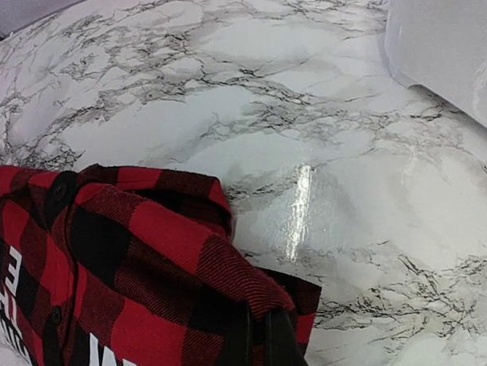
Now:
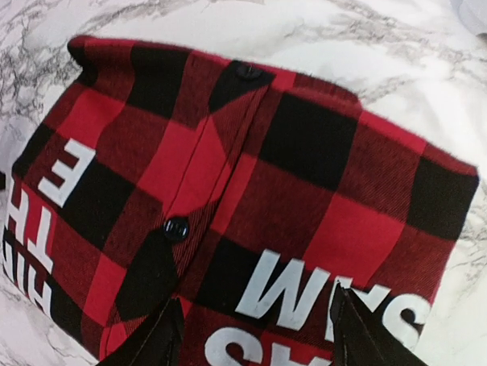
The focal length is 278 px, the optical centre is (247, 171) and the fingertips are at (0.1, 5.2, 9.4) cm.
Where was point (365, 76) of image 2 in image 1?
[273, 169]
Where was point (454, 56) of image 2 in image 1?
[377, 121]
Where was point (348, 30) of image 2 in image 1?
[259, 119]
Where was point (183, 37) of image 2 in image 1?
[121, 144]
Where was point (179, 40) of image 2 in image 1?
[116, 148]
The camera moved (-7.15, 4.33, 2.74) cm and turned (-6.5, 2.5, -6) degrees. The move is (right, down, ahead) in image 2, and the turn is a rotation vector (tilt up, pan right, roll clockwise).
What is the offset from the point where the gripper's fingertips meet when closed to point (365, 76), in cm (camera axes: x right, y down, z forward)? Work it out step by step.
Same point in image 1: (273, 169)
Lens distortion: too large to triangulate
Estimated depth ~ 17.6 cm
Right of the camera ~ 8.2 cm
Down from the camera ~ -6.6 cm
From the fingertips = (right, down, depth) - fingertips = (8.2, -6.6, 17.6) - (0.1, 5.2, 9.4) = (8.1, -11.8, 8.2) cm
Is that point where the fingertips would close? no
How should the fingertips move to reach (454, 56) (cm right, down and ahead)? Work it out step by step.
Same point in image 1: (377, 121)
Lens distortion: too large to triangulate
Estimated depth ~ 16.9 cm
Right of the camera ~ 16.8 cm
Down from the camera ~ -9.4 cm
From the fingertips = (right, down, depth) - fingertips = (16.8, -9.4, 16.9) - (0.1, 5.2, 9.4) = (16.7, -14.6, 7.5) cm
Is that point where the fingertips would close? no
